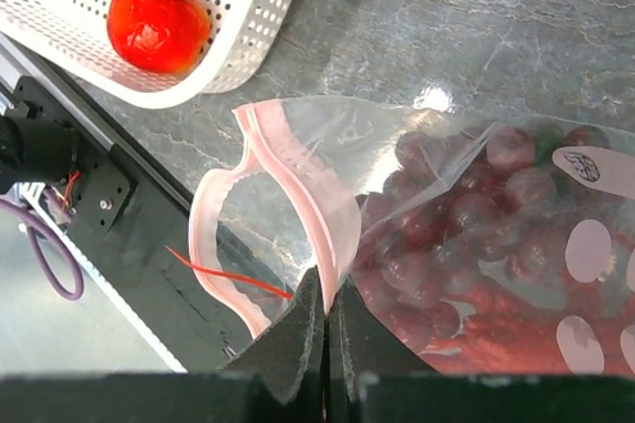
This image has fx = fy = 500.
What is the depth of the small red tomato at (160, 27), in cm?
37.5
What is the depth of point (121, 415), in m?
0.03
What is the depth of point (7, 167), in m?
0.42
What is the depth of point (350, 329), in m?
0.10
